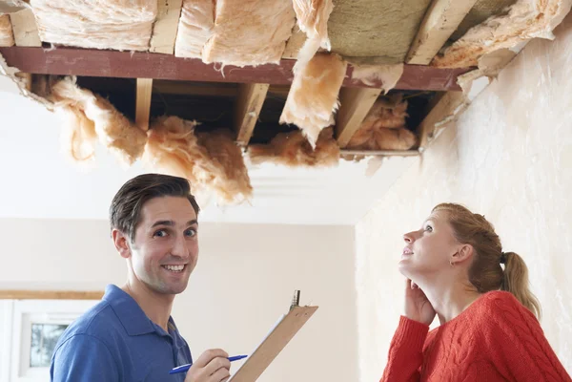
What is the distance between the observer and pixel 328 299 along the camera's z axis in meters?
4.38

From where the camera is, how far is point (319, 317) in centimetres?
435

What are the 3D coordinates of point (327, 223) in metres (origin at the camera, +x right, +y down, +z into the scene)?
(0.26, 0.21, 4.47)

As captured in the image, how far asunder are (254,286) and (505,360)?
289 centimetres

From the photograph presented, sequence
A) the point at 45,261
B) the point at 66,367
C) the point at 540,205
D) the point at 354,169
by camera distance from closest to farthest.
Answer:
1. the point at 66,367
2. the point at 540,205
3. the point at 354,169
4. the point at 45,261

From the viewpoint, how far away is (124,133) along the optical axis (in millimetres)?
2678

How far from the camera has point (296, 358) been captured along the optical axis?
4234 millimetres

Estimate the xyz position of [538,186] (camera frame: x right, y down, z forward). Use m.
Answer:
(0.77, -0.01, 2.13)

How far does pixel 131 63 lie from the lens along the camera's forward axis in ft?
7.27

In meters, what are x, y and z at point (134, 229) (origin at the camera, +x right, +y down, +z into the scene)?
(-0.32, 0.08, 1.48)

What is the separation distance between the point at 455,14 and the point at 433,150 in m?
1.09

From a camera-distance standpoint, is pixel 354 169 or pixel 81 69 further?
pixel 354 169

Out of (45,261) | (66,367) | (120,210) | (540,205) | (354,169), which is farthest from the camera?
(45,261)

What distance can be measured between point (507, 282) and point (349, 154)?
4.57 ft

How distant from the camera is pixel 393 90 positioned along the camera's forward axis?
2.86m

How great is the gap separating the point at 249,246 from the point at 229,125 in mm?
1458

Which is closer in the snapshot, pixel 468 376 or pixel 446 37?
pixel 468 376

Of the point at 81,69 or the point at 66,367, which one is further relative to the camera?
the point at 81,69

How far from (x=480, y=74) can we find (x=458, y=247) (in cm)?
81

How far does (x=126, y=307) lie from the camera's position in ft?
4.68

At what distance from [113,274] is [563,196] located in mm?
2915

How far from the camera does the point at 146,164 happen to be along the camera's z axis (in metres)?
2.87

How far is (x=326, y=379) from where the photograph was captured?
13.9ft
